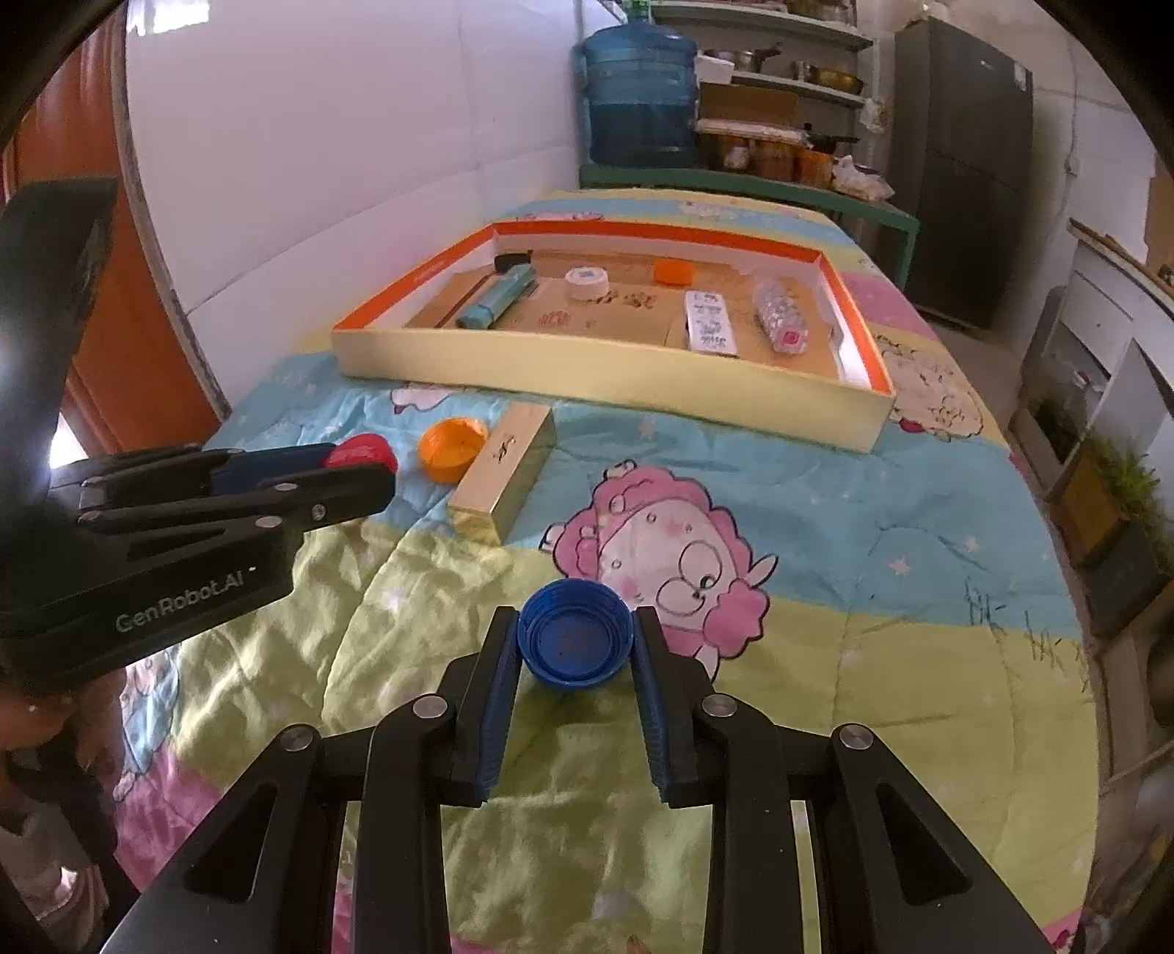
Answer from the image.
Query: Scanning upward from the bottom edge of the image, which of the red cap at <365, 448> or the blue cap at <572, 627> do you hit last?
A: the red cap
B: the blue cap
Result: A
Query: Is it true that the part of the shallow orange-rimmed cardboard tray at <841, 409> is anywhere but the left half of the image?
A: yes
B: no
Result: A
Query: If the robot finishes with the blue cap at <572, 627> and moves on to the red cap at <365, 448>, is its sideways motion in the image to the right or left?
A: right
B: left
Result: B
